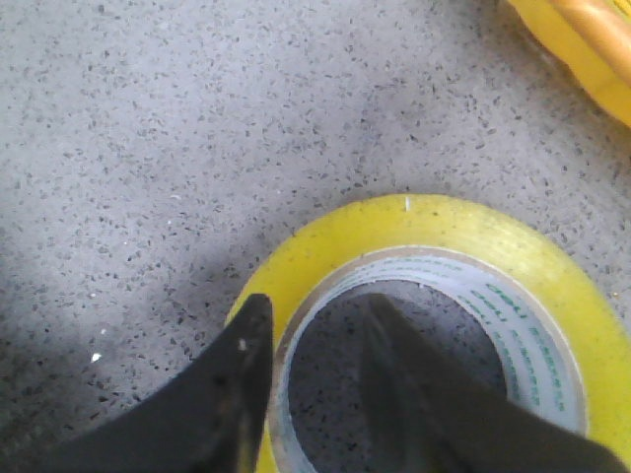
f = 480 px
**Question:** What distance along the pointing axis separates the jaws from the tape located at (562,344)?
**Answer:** 0.011 metres

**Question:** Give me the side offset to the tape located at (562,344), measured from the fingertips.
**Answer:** 0.065 metres to the right

